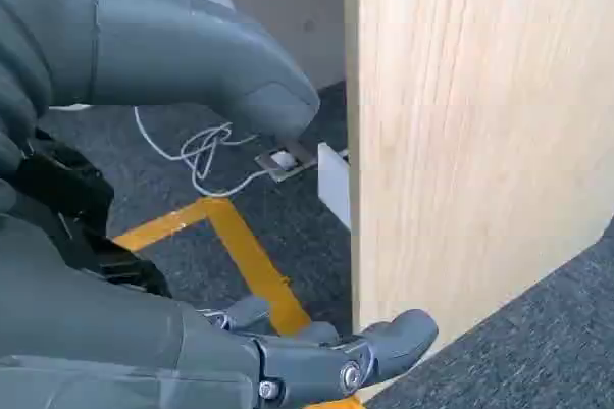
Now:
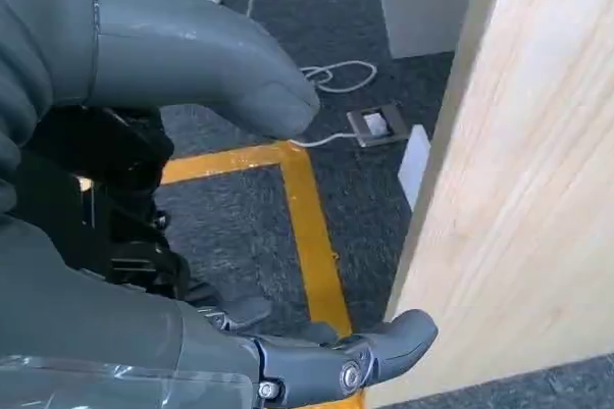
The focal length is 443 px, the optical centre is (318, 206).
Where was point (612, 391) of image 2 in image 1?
[556, 306]
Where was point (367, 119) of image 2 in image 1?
[275, 158]
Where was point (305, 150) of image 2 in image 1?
[226, 199]
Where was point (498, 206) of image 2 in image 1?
[406, 114]
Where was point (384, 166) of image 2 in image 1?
[303, 192]
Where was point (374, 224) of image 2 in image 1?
[312, 242]
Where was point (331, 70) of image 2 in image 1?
[229, 127]
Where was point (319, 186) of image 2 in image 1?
[251, 225]
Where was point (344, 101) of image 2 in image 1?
[249, 148]
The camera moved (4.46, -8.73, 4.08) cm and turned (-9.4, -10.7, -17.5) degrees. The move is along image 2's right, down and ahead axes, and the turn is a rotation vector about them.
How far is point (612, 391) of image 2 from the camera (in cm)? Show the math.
In image 1: (556, 306)
Lens distortion: small
Corrected for the turn = (556, 306) rotated by (9.4, 10.7, 17.5) degrees = (627, 325)
Disparity in y = 325 − 391 = -66 px
Pixels from centre = 325 − 206 = 119 px
Depth = (focal length × move down − pixels from centre × move ahead) / disparity = (443 × (-8.73) − 119 × 4.08) / (-66) = (-3867.39 − 485.52) / (-66) = -4352.91 / (-66) = 66.0 cm
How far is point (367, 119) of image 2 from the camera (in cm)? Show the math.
In image 1: (275, 158)
Lens distortion: small
Corrected for the turn = (275, 158) rotated by (9.4, 10.7, 17.5) degrees = (385, 85)
Disparity in y = 85 − 119 = -34 px
Pixels from centre = 85 − 206 = -121 px
Depth = (focal length × move down − pixels from centre × move ahead) / disparity = (443 × (-8.73) − (-121) × 4.08) / (-34) = (-3867.39 − (-493.68)) / (-34) = -3373.71 / (-34) = 99.2 cm
